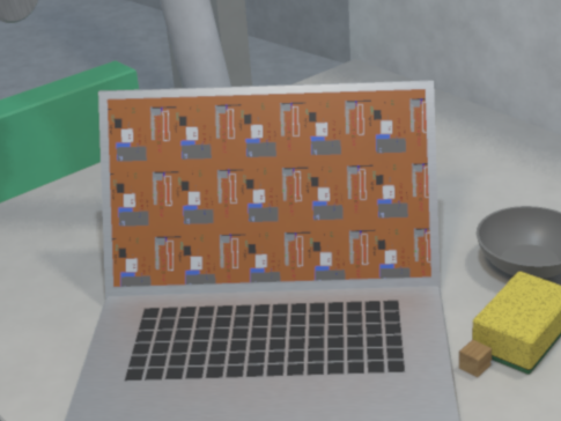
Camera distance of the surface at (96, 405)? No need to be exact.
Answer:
roughly 91 centimetres
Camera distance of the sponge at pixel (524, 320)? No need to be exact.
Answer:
roughly 92 centimetres
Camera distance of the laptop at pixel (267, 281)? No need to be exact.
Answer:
roughly 104 centimetres
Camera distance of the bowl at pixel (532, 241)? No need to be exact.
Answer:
roughly 110 centimetres
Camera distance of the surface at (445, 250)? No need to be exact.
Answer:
roughly 111 centimetres
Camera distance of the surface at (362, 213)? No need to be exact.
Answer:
roughly 103 centimetres
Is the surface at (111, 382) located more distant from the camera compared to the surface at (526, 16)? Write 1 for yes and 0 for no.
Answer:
0
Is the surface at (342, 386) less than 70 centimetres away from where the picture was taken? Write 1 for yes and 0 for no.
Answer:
0
